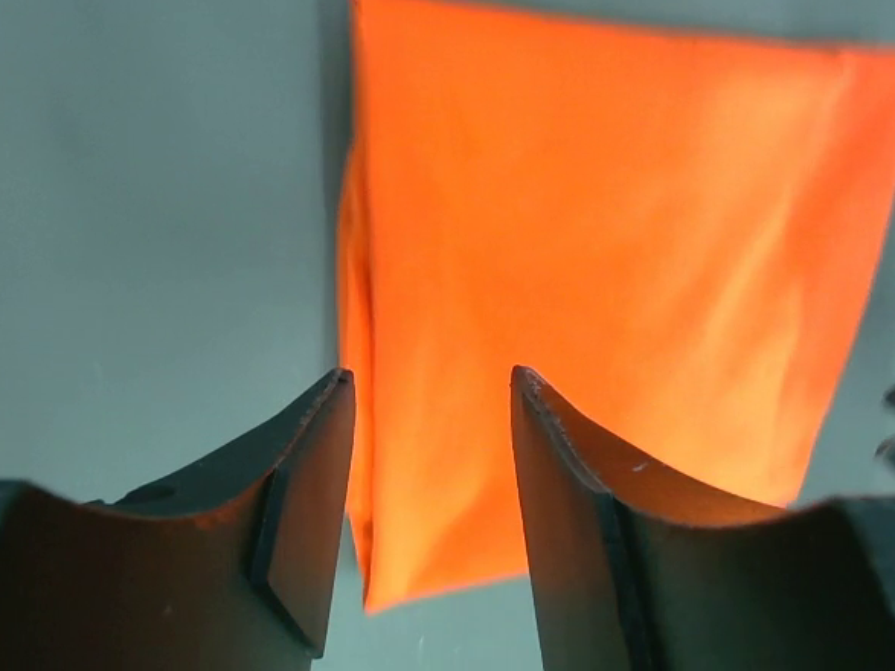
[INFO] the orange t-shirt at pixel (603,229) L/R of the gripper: Right
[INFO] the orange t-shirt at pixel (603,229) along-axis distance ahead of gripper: 7.2cm
